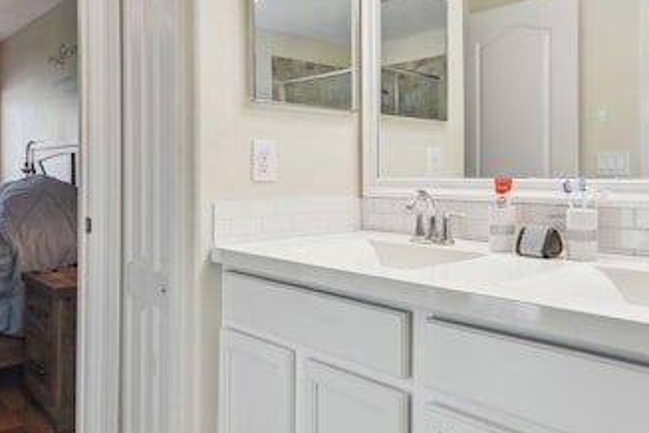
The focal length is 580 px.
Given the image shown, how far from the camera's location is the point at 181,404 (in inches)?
64.9

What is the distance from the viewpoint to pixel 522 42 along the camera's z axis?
4.92 ft

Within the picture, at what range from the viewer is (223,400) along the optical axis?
1.55 m

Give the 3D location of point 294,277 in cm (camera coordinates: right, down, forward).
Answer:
(-6, 13, 127)

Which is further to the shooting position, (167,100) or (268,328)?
(167,100)

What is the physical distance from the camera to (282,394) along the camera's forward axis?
1.34m

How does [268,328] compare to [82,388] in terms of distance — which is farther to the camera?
[82,388]

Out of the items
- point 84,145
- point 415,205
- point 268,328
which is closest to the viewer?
point 268,328

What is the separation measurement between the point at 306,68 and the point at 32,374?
2.14 m

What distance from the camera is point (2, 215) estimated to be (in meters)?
3.31

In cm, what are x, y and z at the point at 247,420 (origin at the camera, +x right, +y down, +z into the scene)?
(-18, 49, 146)

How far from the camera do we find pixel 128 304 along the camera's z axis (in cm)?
199

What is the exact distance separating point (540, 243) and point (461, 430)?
51 centimetres

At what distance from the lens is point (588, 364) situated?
0.76 metres

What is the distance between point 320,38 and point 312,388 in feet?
3.48

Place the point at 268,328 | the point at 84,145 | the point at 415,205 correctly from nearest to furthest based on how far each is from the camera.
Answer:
the point at 268,328 < the point at 415,205 < the point at 84,145

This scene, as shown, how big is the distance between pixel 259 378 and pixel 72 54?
3.70 metres

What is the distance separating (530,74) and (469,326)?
2.82ft

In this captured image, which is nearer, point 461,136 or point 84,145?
point 461,136

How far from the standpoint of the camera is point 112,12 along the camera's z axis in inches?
77.6

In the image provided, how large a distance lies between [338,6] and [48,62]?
12.2ft

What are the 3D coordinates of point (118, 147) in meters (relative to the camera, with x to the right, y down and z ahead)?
(-0.65, -0.23, 1.98)

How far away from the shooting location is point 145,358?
6.15 feet
